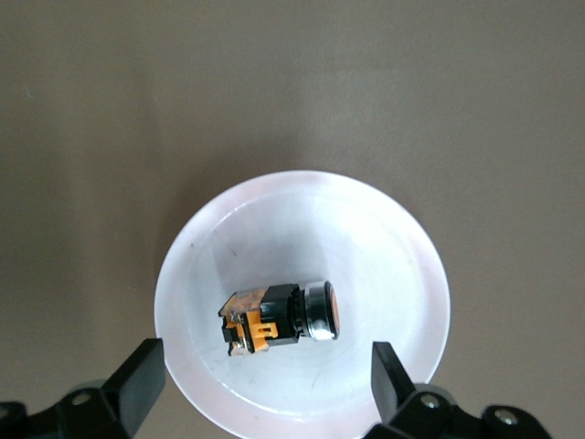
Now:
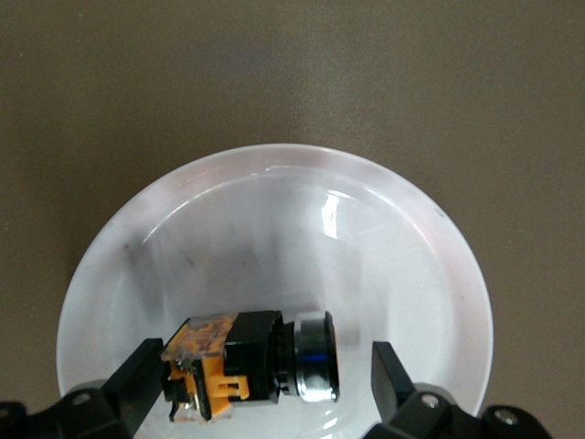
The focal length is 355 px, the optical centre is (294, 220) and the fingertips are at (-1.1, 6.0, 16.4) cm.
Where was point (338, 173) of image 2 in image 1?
[331, 187]
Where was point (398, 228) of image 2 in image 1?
[378, 223]
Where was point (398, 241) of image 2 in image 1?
[378, 232]
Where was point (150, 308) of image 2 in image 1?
[209, 285]
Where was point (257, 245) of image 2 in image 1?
[278, 239]
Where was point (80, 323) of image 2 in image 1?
[166, 297]
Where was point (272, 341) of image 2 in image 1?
[291, 301]
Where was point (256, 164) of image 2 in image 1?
[274, 185]
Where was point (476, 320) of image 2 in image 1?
[439, 285]
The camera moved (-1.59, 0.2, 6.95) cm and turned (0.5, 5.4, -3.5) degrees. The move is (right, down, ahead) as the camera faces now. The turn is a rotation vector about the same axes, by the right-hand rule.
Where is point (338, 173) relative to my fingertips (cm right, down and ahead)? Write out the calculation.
Same point in image 1: (331, 187)
Lens distortion: small
Without the rotation = (331, 187) rotated by (-0.5, -5.4, 3.5) degrees = (299, 192)
Disparity in x = 299 - 338 = -39 px
Pixels from centre = 299 - 294 = 5 px
Depth = (focal length * move right - pixels from centre * move ahead) / disparity = (355 * (-1.59) - 5 * 6.95) / (-39) = (-564.45 - 34.75) / (-39) = -599.2 / (-39) = 15.4 cm
Right of the camera = (x - centre x) * depth / focal length = (338 - 294) * 15.4 / 355 = 1.9 cm
Down from the camera = (y - centre y) * depth / focal length = (173 - 220) * 15.4 / 355 = -2.0 cm
From the fingertips = (right, down, depth) - fingertips = (1.9, -2.0, 15.4) - (-1.1, 6.0, 16.4) = (3.0, -8.0, -1.0) cm
Would closing now pinch that exact spot? no
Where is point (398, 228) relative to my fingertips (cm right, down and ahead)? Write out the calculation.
Same point in image 1: (378, 223)
Lens distortion: small
Without the rotation = (378, 223) rotated by (-0.5, -5.4, 3.5) degrees = (343, 230)
Disparity in x = 343 - 398 = -55 px
Pixels from centre = 343 - 294 = 49 px
Depth = (focal length * move right - pixels from centre * move ahead) / disparity = (355 * (-1.59) - 49 * 6.95) / (-55) = (-564.45 - 340.55) / (-55) = -905 / (-55) = 16.5 cm
Right of the camera = (x - centre x) * depth / focal length = (398 - 294) * 16.5 / 355 = 4.8 cm
Down from the camera = (y - centre y) * depth / focal length = (228 - 220) * 16.5 / 355 = 0.4 cm
From the fingertips = (right, down, depth) - fingertips = (4.8, 0.4, 16.5) - (-1.1, 6.0, 16.4) = (5.9, -5.6, 0.1) cm
Would closing now pinch that exact spot? no
